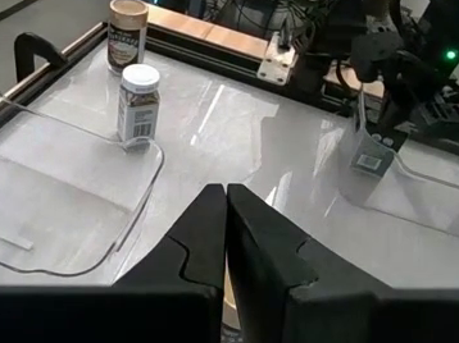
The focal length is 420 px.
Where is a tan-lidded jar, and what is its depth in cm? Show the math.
Location: (128, 9)
Opposite edges: (107, 33), (146, 37)
Span in the image = sqrt((146 - 107)^2 + (37 - 33)^2) = 39 px
Physical span ≈ 6.0 cm
Distance = focal length * physical span / span in the image = 420 * 6.0 / 39 = 64.6 cm
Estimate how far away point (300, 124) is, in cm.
65.9
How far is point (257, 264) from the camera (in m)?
0.072
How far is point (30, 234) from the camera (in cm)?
44.0
